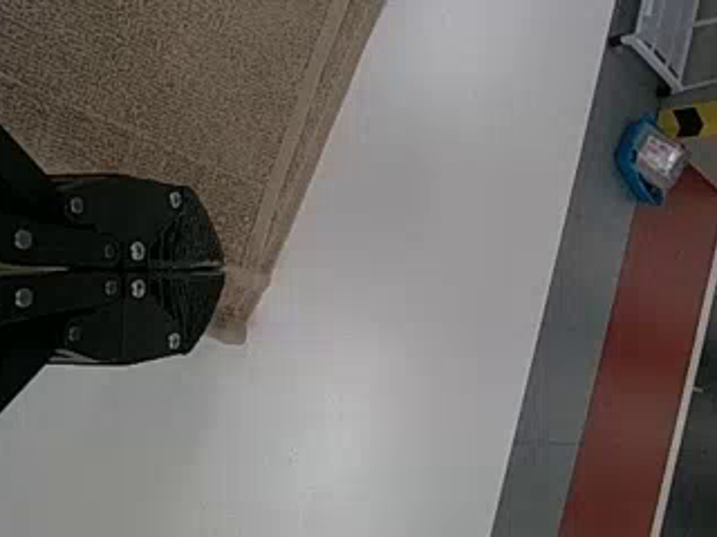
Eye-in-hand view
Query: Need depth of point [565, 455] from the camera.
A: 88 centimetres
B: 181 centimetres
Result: B: 181 centimetres
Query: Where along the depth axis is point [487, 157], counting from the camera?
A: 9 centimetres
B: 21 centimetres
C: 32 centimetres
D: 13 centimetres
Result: C: 32 centimetres
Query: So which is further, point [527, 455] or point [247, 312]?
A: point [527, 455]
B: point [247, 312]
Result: A: point [527, 455]
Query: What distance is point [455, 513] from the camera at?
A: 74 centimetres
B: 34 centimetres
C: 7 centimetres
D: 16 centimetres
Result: B: 34 centimetres
